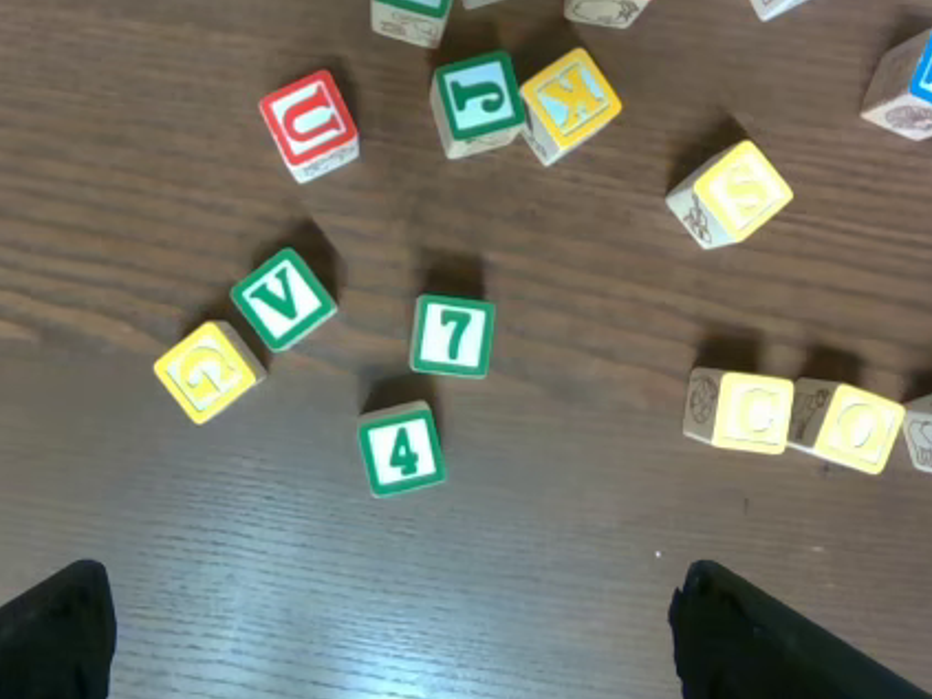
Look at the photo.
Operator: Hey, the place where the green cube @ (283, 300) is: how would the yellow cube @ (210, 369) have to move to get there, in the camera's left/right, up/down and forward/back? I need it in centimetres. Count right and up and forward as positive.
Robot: (+2.8, +2.7, -0.1)
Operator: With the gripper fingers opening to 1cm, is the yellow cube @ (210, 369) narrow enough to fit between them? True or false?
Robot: false
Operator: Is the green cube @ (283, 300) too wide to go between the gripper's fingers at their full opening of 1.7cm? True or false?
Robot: true
